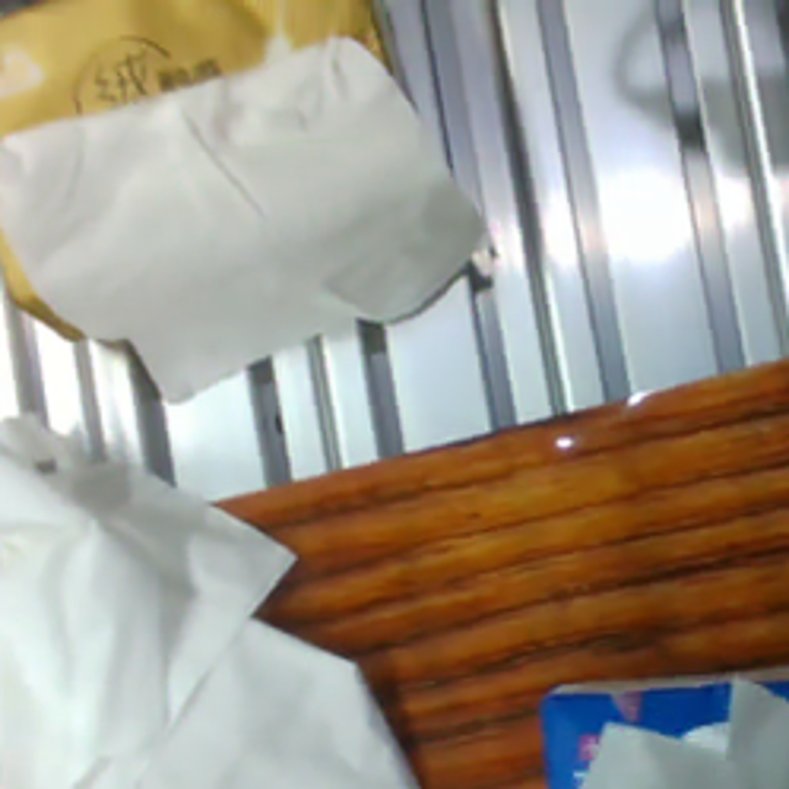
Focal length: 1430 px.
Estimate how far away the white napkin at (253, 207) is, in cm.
43.5
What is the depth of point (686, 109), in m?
0.485
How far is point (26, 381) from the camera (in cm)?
49.2
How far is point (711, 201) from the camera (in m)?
0.482
